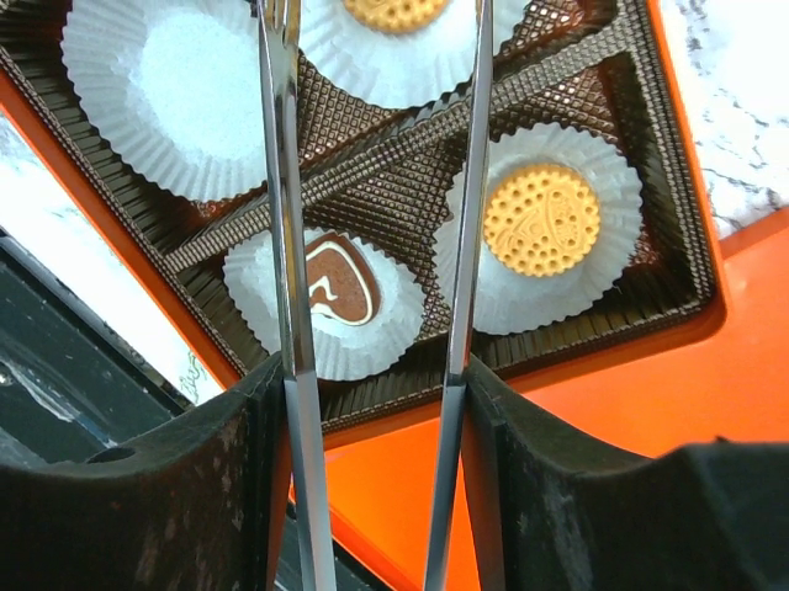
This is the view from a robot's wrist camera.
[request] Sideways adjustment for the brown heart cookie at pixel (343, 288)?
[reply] 2.0 centimetres to the left
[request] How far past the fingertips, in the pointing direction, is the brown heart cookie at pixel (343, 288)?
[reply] 7.1 centimetres
